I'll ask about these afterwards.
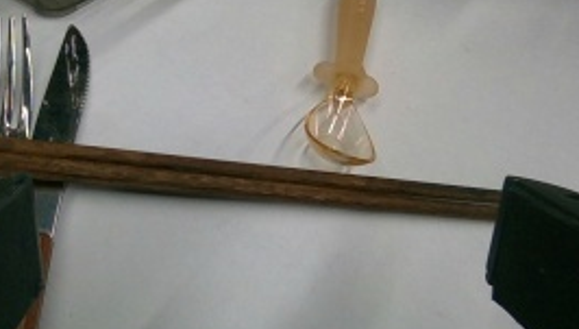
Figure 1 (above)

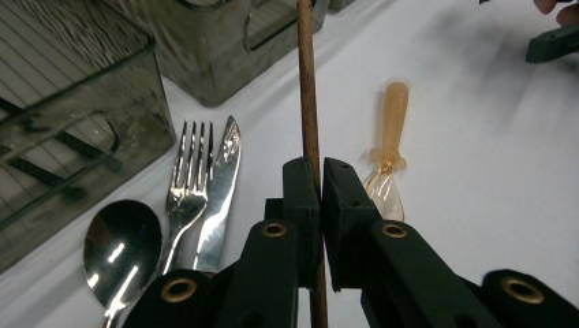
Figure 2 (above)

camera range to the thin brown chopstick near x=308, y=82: 0.113 m.
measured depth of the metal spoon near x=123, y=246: 0.144 m.
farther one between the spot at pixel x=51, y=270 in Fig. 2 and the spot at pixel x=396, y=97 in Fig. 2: The spot at pixel x=396, y=97 in Fig. 2.
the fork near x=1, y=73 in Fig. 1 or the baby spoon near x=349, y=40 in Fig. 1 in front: The fork.
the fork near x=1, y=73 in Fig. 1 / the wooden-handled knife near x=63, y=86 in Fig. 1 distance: 0.025 m.
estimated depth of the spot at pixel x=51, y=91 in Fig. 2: 0.198 m.
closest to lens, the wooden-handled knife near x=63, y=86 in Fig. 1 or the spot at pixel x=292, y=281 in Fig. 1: The spot at pixel x=292, y=281 in Fig. 1.
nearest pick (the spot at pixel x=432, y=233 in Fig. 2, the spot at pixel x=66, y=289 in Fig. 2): The spot at pixel x=66, y=289 in Fig. 2.
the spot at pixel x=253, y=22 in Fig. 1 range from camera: 0.224 m.
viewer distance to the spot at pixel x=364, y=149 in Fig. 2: 0.218 m.
